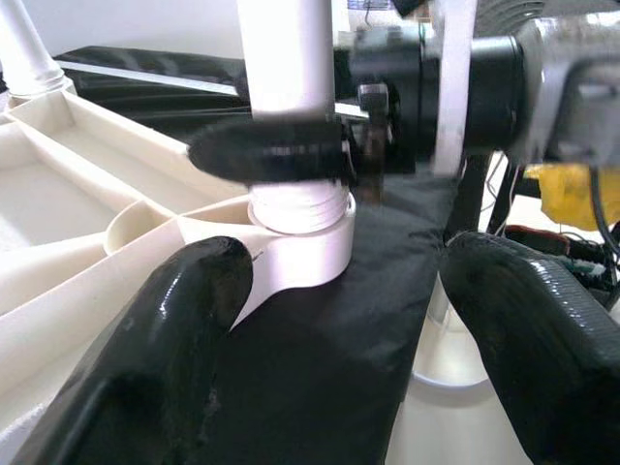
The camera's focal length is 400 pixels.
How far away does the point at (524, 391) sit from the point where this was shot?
6.7 cm
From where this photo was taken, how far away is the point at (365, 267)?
26.0 cm
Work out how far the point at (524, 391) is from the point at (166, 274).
6.8 cm
